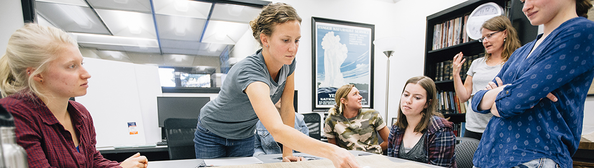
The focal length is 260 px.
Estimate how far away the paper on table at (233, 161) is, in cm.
109.5
